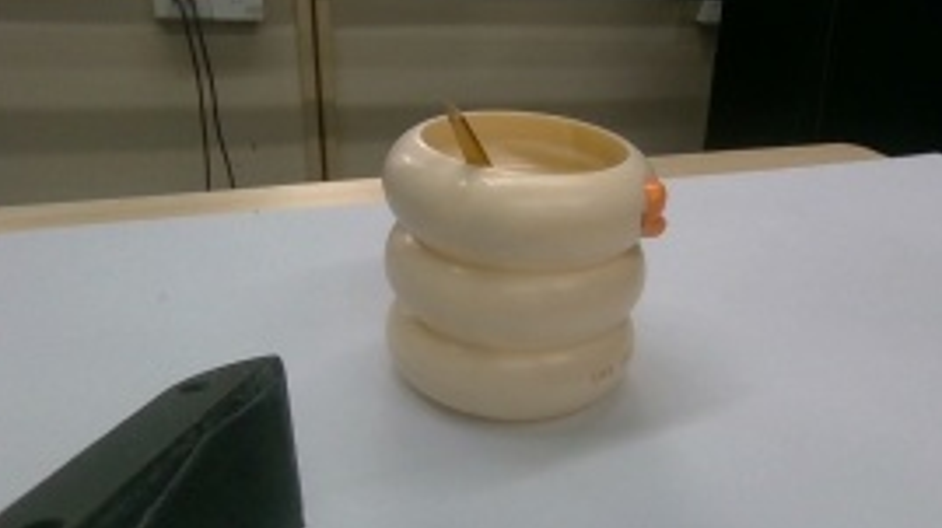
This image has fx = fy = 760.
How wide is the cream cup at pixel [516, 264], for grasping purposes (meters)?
0.09

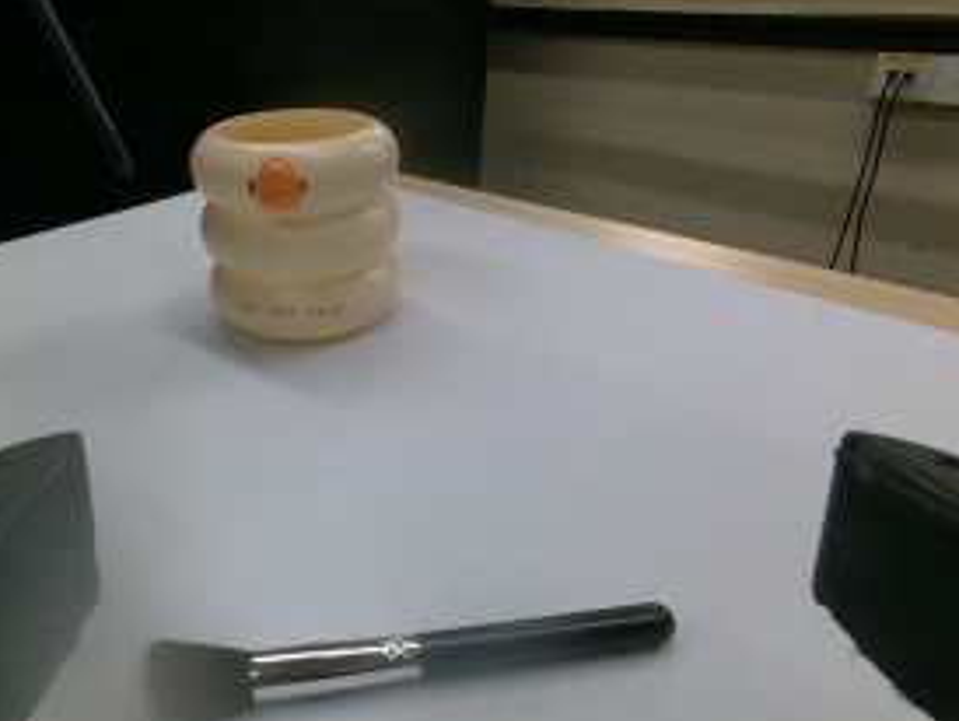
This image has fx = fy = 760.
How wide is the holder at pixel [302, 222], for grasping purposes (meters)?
0.10

